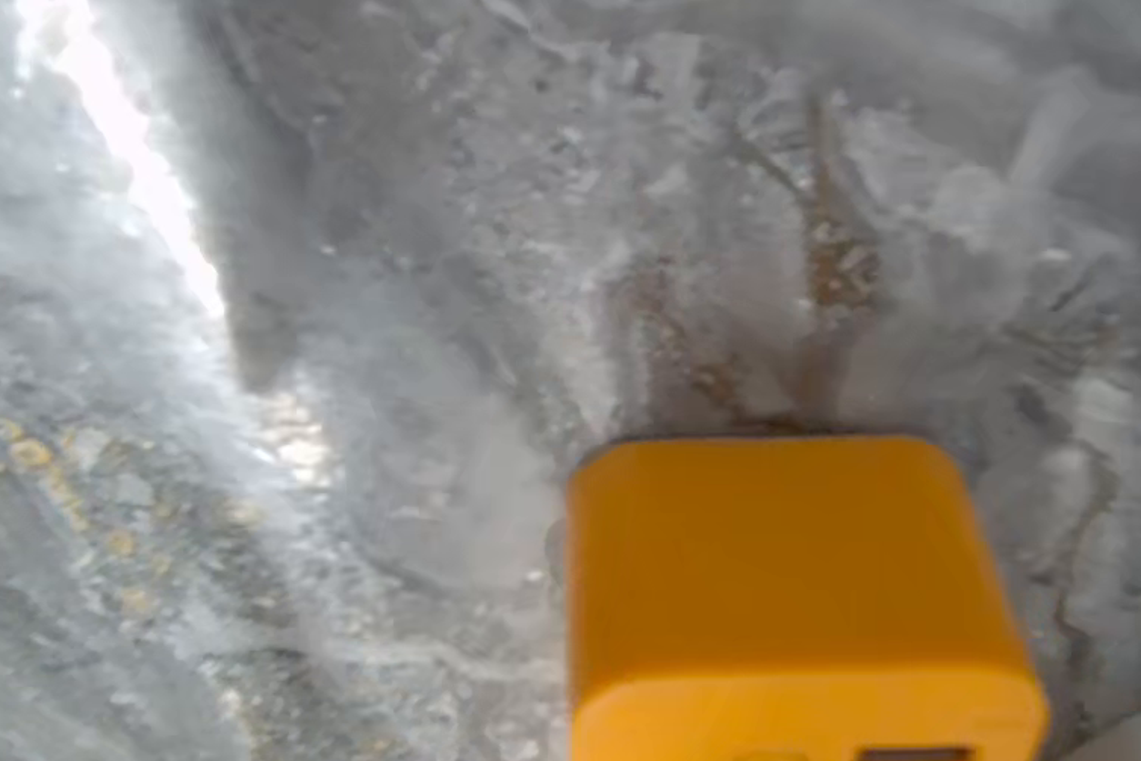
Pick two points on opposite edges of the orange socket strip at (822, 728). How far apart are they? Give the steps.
True span ~ 4.7 cm
Edge pixels: (573, 733), (1045, 724)
Span in the image = sqrt((1045 - 573)**2 + (733 - 724)**2) = 472 px
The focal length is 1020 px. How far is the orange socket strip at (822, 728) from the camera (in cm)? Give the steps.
Distance from the camera = focal length * true span / span in the image = 1020 * 4.7 / 472 = 10.2 cm
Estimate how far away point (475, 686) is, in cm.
14.4
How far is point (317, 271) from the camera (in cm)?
10.5
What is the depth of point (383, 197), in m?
0.101
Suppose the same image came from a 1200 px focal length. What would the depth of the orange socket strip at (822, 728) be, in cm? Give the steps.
Distance from the camera = focal length * true span / span in the image = 1200 * 4.7 / 472 = 11.9 cm
